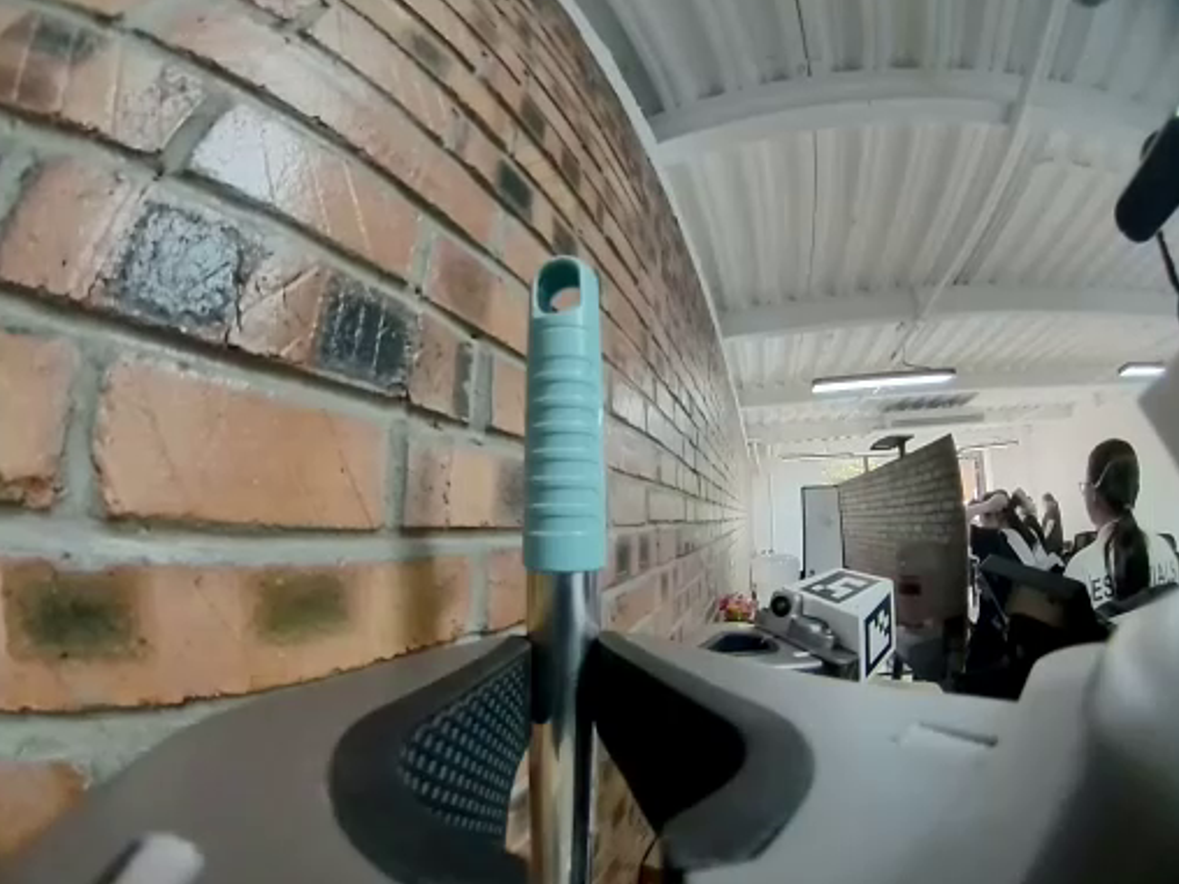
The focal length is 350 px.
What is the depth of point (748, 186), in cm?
123.4
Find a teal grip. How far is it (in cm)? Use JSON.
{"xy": [565, 367], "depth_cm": 10.0}
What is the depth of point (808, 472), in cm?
427.6
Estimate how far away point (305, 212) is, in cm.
10.8
